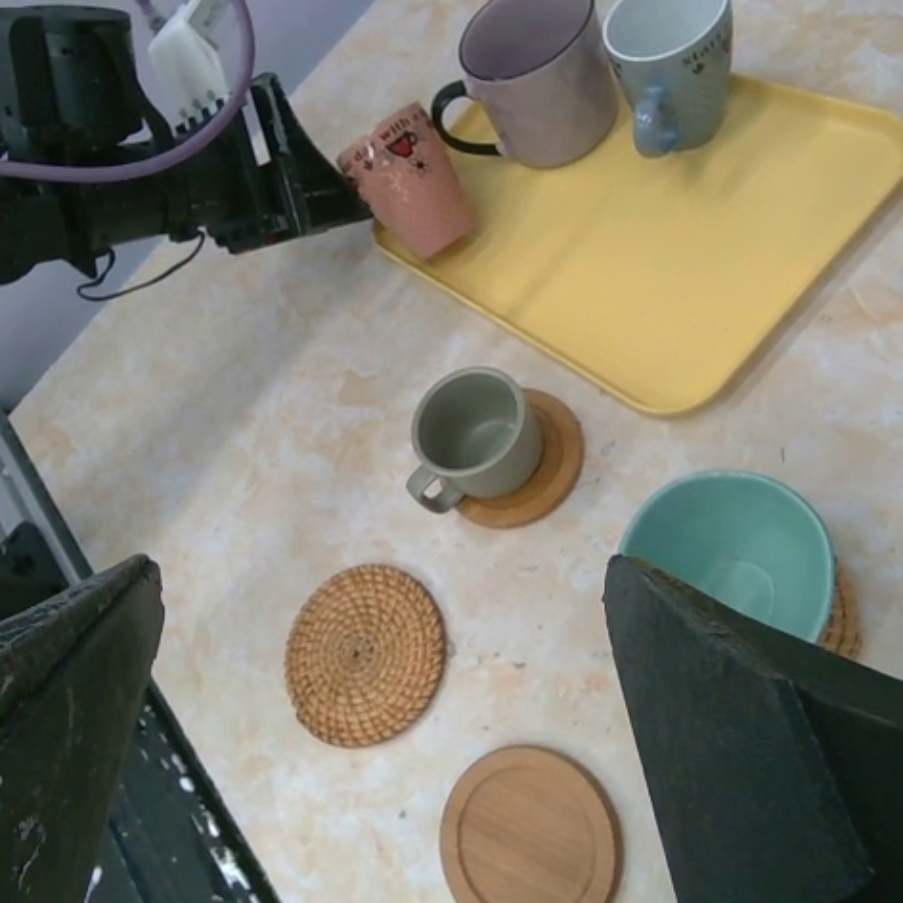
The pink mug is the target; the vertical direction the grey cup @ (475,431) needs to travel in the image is up.
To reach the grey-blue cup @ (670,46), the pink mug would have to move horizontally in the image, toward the right.
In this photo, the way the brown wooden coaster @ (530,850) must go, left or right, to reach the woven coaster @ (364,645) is left.
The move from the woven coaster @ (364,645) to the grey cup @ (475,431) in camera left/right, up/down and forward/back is 6.6 cm right, 12.7 cm up and 0.6 cm forward.
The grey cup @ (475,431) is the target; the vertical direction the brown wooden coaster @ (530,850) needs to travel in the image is up.
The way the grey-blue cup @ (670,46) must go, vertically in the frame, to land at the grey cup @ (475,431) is down.
